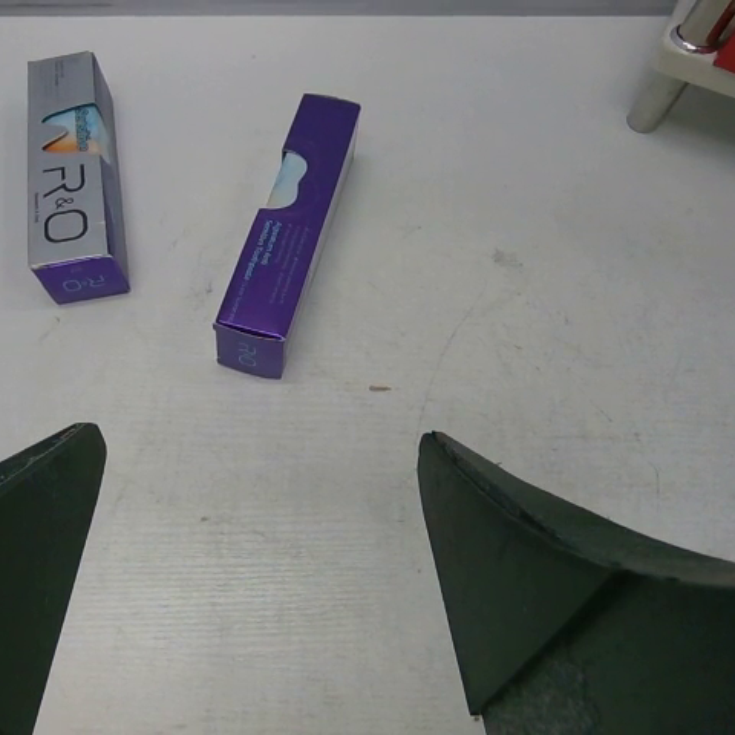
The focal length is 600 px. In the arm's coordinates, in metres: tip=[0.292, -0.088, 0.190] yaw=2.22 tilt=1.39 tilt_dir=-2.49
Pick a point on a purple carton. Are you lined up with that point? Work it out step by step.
Purple carton: at (284, 245)
Spot straight below the gripper: (269, 577)
Gap right in the picture ~ 0.005 m
Gap up in the picture ~ 0.169 m
Picture right, in the arm's axes = (cos(yaw), sin(yaw)) = (cos(2.22), sin(2.22)) = (-0.605, 0.797)
Picture up, in the arm's axes = (-sin(yaw), cos(yaw)) = (-0.797, -0.605)
Move = gap right * picture right + gap up * picture up = 0.005 * (-0.605, 0.797) + 0.169 * (-0.797, -0.605) = (-0.138, -0.098) m
New position = tip + move = (0.292, -0.088) + (-0.138, -0.098) = (0.154, -0.186) m
Distance to move = sqrt((-0.138)**2 + (-0.098)**2) = 0.169 m
Lined up (within 0.02 m)? 0.169 >= 0.02, so no
